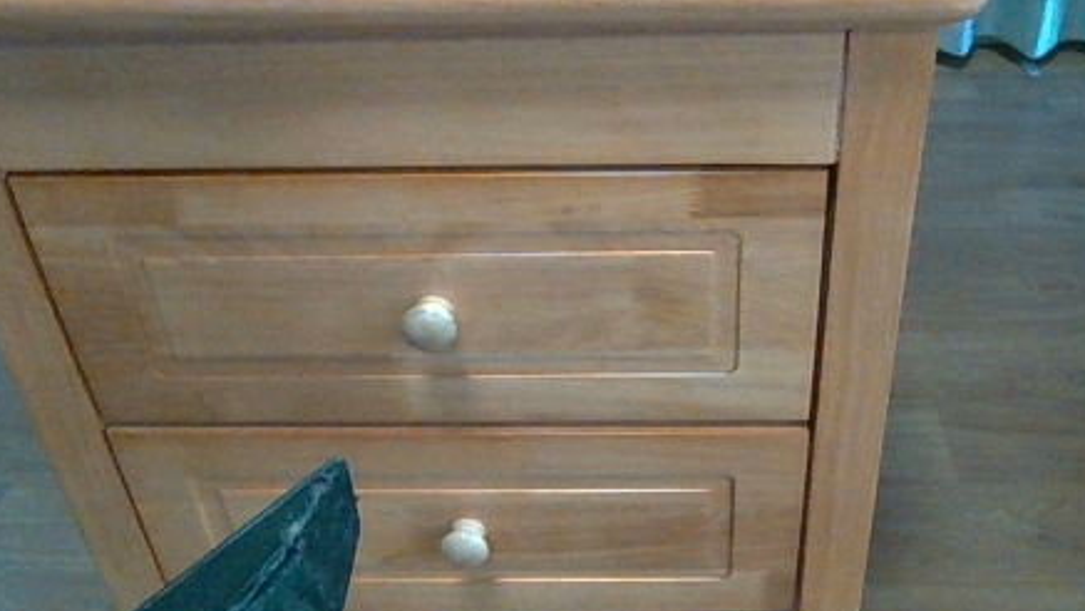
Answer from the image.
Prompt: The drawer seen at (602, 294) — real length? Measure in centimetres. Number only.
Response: 36.2

